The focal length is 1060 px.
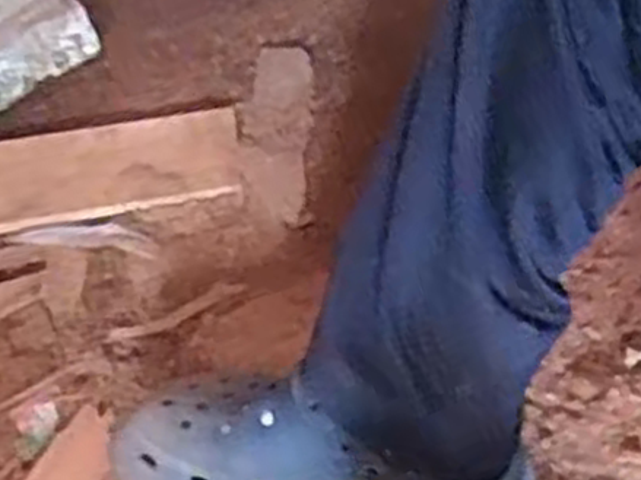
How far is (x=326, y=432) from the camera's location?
0.620m

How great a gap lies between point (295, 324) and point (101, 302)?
5.84 inches

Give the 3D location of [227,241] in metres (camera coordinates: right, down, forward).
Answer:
(-0.071, 0.001, 0.843)

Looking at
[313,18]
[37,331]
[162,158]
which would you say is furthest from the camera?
[313,18]

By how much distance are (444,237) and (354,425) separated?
0.125m

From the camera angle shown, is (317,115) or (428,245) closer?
(428,245)

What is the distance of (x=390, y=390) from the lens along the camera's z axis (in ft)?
1.991

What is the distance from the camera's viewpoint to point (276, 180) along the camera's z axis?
876mm

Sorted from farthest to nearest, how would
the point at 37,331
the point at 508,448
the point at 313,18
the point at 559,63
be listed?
1. the point at 313,18
2. the point at 37,331
3. the point at 508,448
4. the point at 559,63

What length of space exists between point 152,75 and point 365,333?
18.07 inches

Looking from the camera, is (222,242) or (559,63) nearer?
(559,63)

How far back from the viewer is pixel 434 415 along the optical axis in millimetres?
616

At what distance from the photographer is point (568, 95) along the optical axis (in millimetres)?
542

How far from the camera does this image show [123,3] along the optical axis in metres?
1.035

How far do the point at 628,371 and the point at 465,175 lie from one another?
28.0 cm

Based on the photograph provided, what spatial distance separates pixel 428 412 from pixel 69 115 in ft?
1.611

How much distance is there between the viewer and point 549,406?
0.744 meters

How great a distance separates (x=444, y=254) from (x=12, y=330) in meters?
0.368

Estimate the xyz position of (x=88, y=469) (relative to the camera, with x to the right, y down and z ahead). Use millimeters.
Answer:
(-152, 152, 738)

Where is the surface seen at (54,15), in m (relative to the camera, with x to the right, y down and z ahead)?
(-0.231, -0.198, 0.963)

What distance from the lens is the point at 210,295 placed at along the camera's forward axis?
0.810 metres

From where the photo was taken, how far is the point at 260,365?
771 mm

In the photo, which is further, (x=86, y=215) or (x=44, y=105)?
(x=44, y=105)
